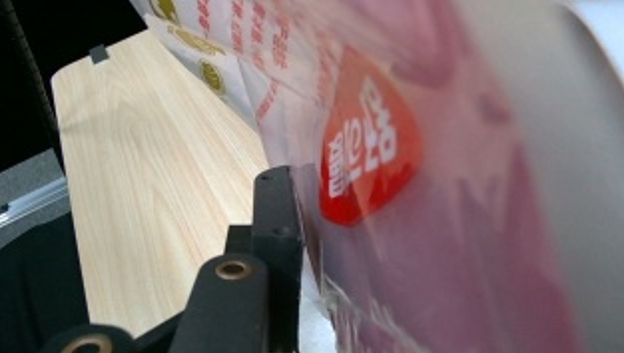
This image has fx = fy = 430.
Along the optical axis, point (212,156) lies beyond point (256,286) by 28.1 centimetres.
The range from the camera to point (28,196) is 125.8 centimetres.
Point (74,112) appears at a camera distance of 43.9 centimetres.
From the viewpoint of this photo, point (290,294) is 8.3 centimetres away.
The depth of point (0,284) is 37.1 centimetres.
